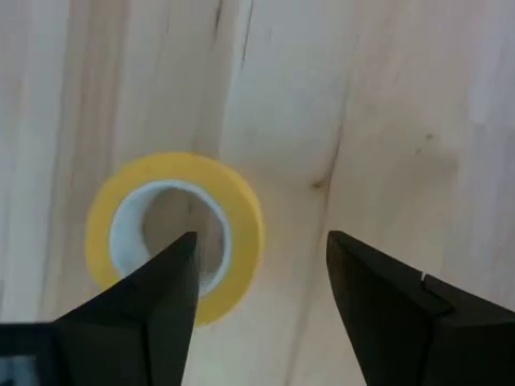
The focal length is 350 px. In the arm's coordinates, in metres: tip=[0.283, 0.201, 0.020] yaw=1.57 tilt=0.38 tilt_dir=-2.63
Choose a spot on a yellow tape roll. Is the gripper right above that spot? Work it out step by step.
Yellow tape roll: at (246, 234)
Going straight down, the gripper lands at: (280, 237)
Gap right in the image ≈ -0.010 m
Gap up in the image ≈ 0.004 m
Image right, in the arm's axes = (cos(yaw), sin(yaw)) = (cos(1.57), sin(1.57)) = (0.001, 1.000)
Image up, in the arm's axes = (-sin(yaw), cos(yaw)) = (-1.000, 0.001)
Move = gap right × image right + gap up × image up = -0.010 × (0.001, 1.000) + 0.004 × (-1.000, 0.001) = (-0.004, -0.010) m
Target = tip + move = (0.283, 0.201) + (-0.004, -0.010) = (0.279, 0.191) m
Length of the move = √((-0.004)² + (-0.010)²) = 0.011 m
Lined up (within 0.02 m)? 0.011 < 0.02, so yes
